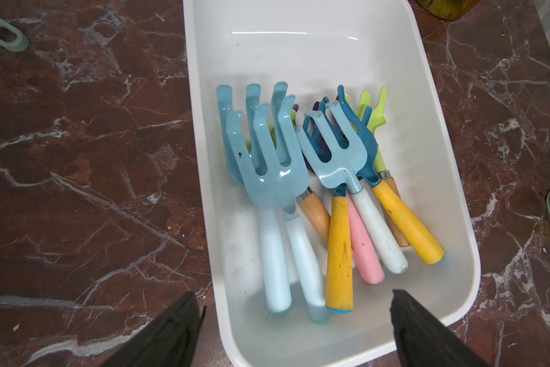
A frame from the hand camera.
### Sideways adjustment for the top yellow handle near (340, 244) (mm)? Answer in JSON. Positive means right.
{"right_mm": 45}

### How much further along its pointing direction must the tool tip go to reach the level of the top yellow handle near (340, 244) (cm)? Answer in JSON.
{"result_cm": 9.4}

